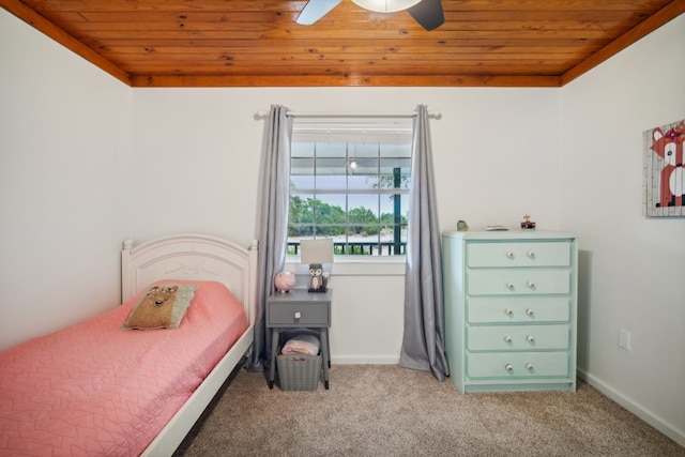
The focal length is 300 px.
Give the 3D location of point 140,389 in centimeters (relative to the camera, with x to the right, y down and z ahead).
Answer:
(-77, 62, 117)

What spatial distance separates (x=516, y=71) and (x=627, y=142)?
957 millimetres

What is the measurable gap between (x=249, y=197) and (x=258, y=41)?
1100 mm

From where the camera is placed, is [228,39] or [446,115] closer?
[228,39]

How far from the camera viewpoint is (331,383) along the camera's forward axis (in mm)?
2148

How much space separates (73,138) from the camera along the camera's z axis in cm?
197

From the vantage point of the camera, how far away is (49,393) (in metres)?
1.12

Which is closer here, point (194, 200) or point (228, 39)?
point (228, 39)

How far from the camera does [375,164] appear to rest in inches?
105

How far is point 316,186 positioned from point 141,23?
5.06ft

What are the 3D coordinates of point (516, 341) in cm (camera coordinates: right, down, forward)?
(115, 75, 201)

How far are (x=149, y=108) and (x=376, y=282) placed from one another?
232 cm

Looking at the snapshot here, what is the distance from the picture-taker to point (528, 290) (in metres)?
2.01

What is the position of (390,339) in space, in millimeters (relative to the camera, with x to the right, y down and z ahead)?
(386, 903, 2463)

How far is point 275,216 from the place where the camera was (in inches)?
91.8

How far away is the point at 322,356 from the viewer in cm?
209

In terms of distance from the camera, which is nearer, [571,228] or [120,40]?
[120,40]

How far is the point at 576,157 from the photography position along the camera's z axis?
2291mm

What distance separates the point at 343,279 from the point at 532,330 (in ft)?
4.47

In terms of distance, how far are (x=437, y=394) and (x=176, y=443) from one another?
60.8 inches

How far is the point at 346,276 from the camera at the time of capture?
248 centimetres
